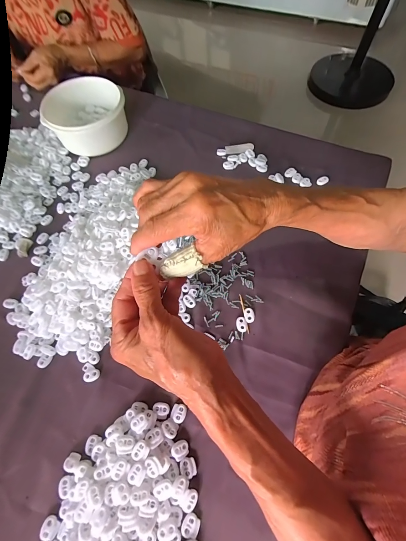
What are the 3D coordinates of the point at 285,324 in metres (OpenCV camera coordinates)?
(0.126, 0.081, 0.401)

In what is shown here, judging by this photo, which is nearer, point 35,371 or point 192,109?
point 35,371

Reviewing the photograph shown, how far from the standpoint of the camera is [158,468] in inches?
12.45

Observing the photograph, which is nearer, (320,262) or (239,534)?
(239,534)

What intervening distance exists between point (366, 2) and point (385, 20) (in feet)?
0.459

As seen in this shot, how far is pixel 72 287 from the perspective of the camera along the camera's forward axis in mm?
386

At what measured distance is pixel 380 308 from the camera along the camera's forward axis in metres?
0.848

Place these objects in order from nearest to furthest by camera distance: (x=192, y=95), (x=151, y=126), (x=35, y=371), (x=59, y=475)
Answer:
(x=59, y=475) → (x=35, y=371) → (x=151, y=126) → (x=192, y=95)

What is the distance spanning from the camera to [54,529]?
0.302 m

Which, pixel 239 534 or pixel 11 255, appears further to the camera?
pixel 11 255

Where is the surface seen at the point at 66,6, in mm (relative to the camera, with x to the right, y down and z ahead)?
(-308, -598, 600)

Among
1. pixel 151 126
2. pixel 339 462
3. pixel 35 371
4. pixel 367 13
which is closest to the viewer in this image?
pixel 339 462

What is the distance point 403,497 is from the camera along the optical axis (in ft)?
0.659

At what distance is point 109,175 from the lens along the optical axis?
1.697 feet

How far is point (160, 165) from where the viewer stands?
54.3cm

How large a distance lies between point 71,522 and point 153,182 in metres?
0.378

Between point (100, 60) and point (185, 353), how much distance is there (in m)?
0.799

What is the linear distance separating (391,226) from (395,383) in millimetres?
162

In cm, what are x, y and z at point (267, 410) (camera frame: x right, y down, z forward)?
(8.6, 18.6, 35.3)

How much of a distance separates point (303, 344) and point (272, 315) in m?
0.059

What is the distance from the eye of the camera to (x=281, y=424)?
0.343m

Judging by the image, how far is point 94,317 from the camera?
1.270ft

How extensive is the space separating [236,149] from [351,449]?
0.516m
